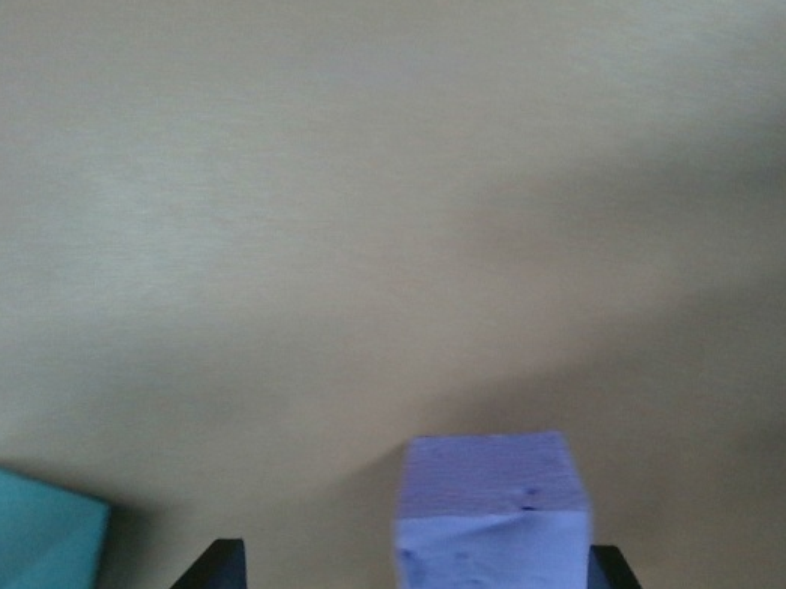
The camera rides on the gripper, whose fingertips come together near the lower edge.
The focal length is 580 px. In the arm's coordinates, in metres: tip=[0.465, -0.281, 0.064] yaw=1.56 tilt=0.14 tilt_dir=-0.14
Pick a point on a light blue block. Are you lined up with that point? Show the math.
Light blue block: at (36, 535)
Going straight down, the gripper lands at: (420, 550)
Error right in the picture: about -0.143 m
Error up in the picture: about -0.013 m, after correcting for the viewing angle (in raw pixels, the point is above the landing spot)
Picture right, in the arm's axes = (cos(yaw), sin(yaw)) = (cos(1.56), sin(1.56)) = (0.011, 1.000)
Picture up, in the arm's axes = (-sin(yaw), cos(yaw)) = (-1.000, 0.011)
Move = error right * picture right + error up * picture up = -0.143 * (0.011, 1.000) + (-0.013) * (-1.000, 0.011) = (0.011, -0.143) m
New position = tip + move = (0.465, -0.281) + (0.011, -0.143) = (0.476, -0.424) m
Distance to move = sqrt(0.011^2 + (-0.143)^2) = 0.143 m
Lined up (within 0.02 m)? 0.143 >= 0.02, so no
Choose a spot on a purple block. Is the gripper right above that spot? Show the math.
Purple block: at (495, 532)
Going straight down, the gripper lands at: (420, 550)
Error right in the picture: about 0.023 m
Error up in the picture: about 0.005 m
Picture right, in the arm's axes = (cos(yaw), sin(yaw)) = (cos(1.56), sin(1.56)) = (0.011, 1.000)
Picture up, in the arm's axes = (-sin(yaw), cos(yaw)) = (-1.000, 0.011)
Move = error right * picture right + error up * picture up = 0.023 * (0.011, 1.000) + 0.005 * (-1.000, 0.011) = (-0.005, 0.023) m
New position = tip + move = (0.465, -0.281) + (-0.005, 0.023) = (0.460, -0.258) m
Distance to move = sqrt((-0.005)^2 + 0.023^2) = 0.024 m
Lined up (within 0.02 m)? 0.024 >= 0.02, so no
